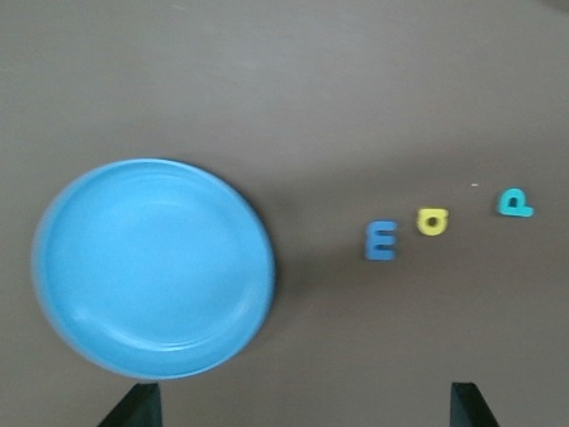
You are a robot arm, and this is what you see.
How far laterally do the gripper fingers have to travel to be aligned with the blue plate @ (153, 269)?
Left 6.1 inches.

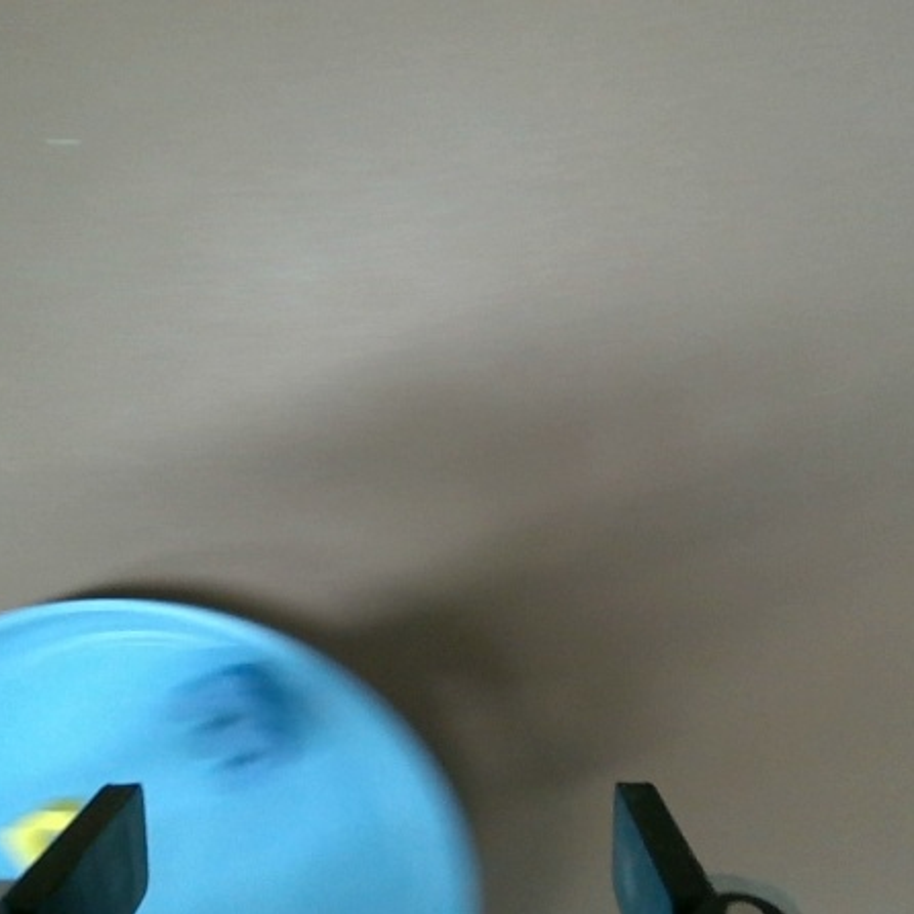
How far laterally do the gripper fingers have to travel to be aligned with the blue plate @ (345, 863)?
Left 0.7 inches.

